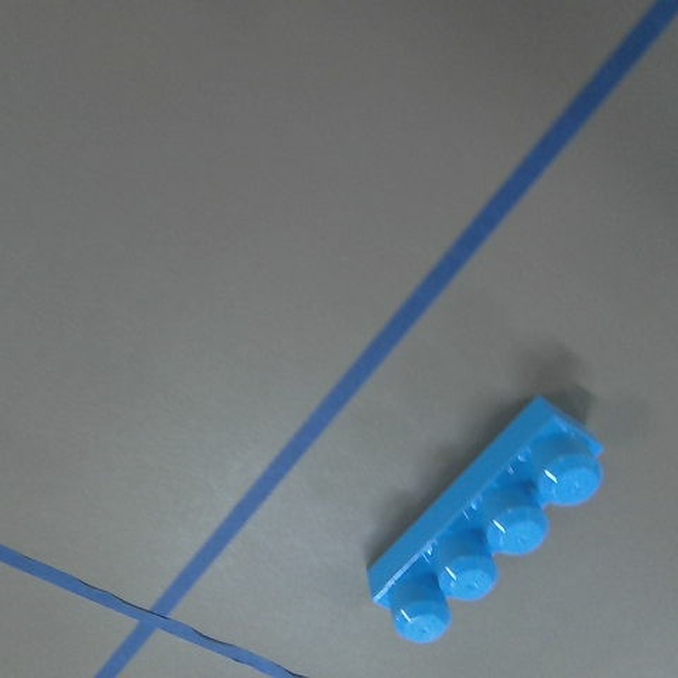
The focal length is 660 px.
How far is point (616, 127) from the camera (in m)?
0.247
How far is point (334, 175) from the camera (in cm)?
24.9
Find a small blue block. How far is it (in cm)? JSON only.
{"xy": [540, 465], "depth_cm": 27.4}
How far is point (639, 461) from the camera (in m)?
0.316
